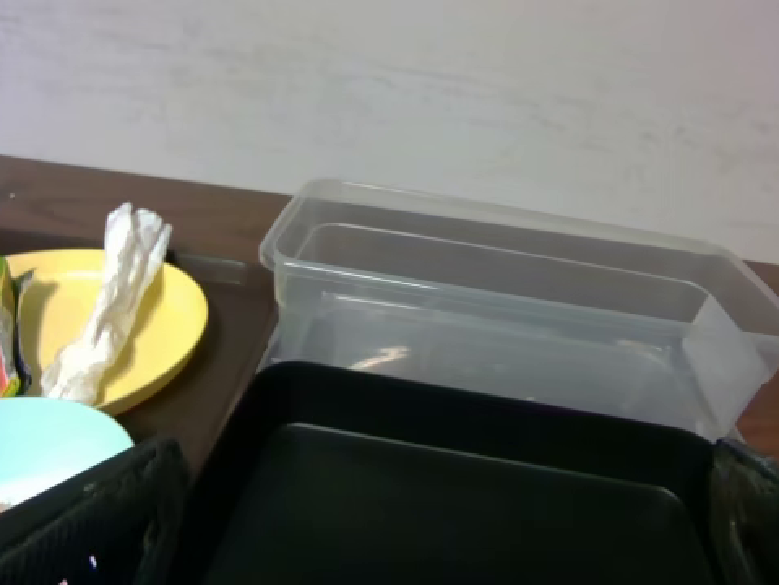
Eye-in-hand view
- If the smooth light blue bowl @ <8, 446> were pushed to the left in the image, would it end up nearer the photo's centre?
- no
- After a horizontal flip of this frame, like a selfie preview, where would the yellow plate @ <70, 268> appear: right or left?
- right
